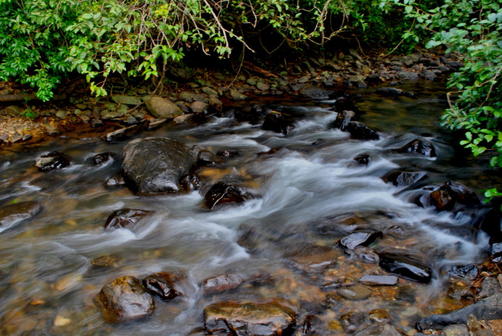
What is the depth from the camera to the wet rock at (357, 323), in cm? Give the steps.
Edges: (343, 326), (368, 314)
Physical size across the line of sight ~ 23.5 cm
Apparent size = sqrt((368 - 343)**2 + (326 - 314)**2) = 28 px
Focal length ~ 350 px
Distance = focal length * physical size / apparent size = 350 * 23.5 / 28 = 293.8 cm
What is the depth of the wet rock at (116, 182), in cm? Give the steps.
Edges: (104, 183), (124, 181)
Physical size across the line of sight ~ 33.4 cm
Apparent size = sqrt((124 - 104)**2 + (183 - 181)**2) = 20 px
Distance = focal length * physical size / apparent size = 350 * 33.4 / 20 = 584.5 cm
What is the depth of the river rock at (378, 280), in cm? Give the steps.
Edges: (359, 279), (398, 279)
Physical size across the line of sight ~ 37.5 cm
Apparent size = 398 - 359 = 39 px
Distance = focal length * physical size / apparent size = 350 * 37.5 / 39 = 336.5 cm
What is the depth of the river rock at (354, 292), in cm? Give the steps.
Edges: (338, 294), (370, 289)
Physical size across the line of sight ~ 30.8 cm
Apparent size = sqrt((370 - 338)**2 + (294 - 289)**2) = 32 px
Distance = focal length * physical size / apparent size = 350 * 30.8 / 32 = 336.9 cm
